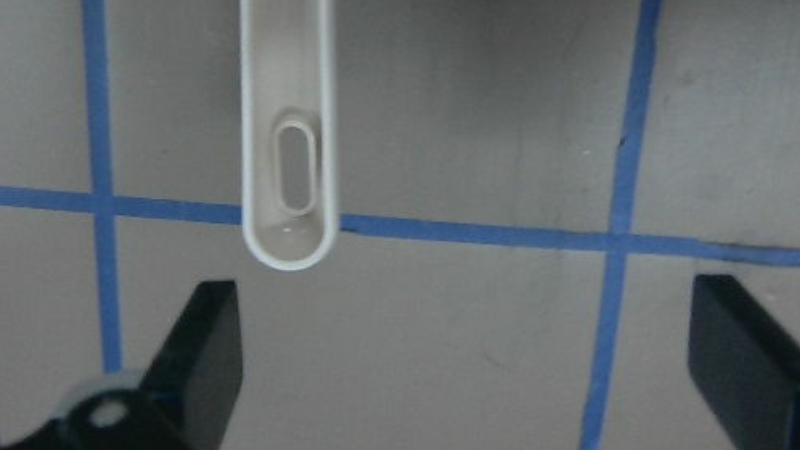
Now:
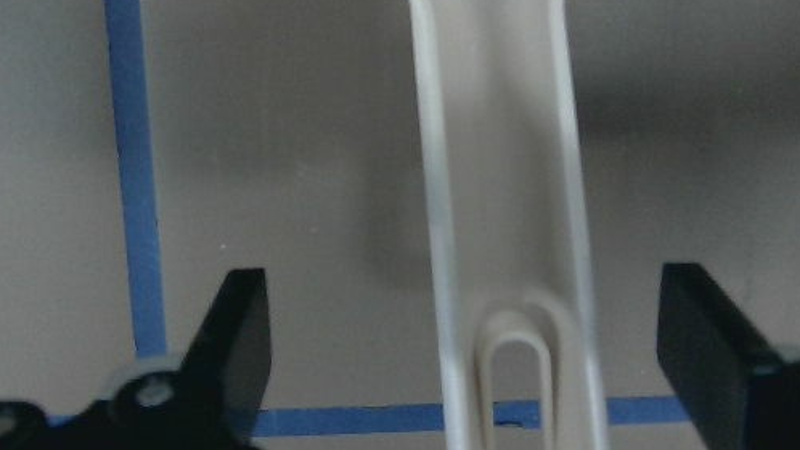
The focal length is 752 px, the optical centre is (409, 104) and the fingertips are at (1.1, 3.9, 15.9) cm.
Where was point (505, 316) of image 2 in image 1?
[290, 115]
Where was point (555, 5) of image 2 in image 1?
out of view
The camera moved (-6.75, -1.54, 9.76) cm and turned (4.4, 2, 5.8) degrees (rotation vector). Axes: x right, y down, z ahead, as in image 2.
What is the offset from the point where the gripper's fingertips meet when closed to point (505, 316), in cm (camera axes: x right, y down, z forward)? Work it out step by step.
In image 1: (290, 115)
Lens distortion: small
Corrected for the turn = (290, 115) rotated by (-4.4, -2, -5.8) degrees = (267, 187)
Shift in x = 267 − 505 = -238 px
Pixels from centre = 267 − 409 = -142 px
Depth = (focal length × move right − pixels from centre × move ahead) ÷ shift = (752 × (-6.75) − (-142) × 9.76) ÷ (-238) = (-5076 − (-1385.92)) ÷ (-238) = -3690.08 ÷ (-238) = 15.5 cm
Right of the camera = (x − centre x) × depth ÷ focal length = (505 − 409) × 15.5 ÷ 752 = 2.0 cm
Down from the camera = (y − centre y) × depth ÷ focal length = (316 − 104) × 15.5 ÷ 752 = 4.4 cm
Offset = (right, down, depth) − fingertips = (2.0, 4.4, 15.5) − (1.1, 3.9, 15.9) = (0.9, 0.5, -0.4) cm
Between the fingers? yes
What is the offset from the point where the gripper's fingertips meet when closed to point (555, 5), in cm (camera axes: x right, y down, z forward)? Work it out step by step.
In image 1: out of view, so can't triangulate
Depth by eye ≈ 15.6 cm
Right of the camera = (x − centre x) × depth ÷ focal length = (555 − 409) × 15.6 ÷ 752 = 3.0 cm
Down from the camera = (y − centre y) × depth ÷ focal length = (5 − 104) × 15.6 ÷ 752 = -2.1 cm
Offset = (right, down, depth) − fingertips = (3.0, -2.1, 15.6) − (1.1, 3.9, 15.9) = (1.9, -6.0, -0.3) cm
Between the fingers? no
